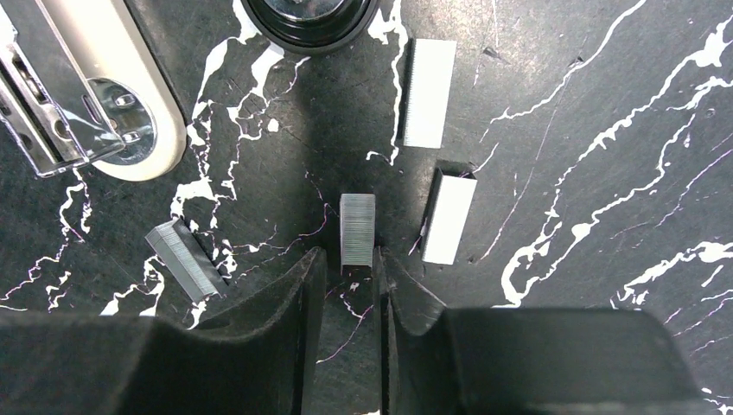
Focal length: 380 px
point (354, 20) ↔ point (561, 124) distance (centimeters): 7.7
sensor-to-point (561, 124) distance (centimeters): 12.7
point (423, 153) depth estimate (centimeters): 13.3
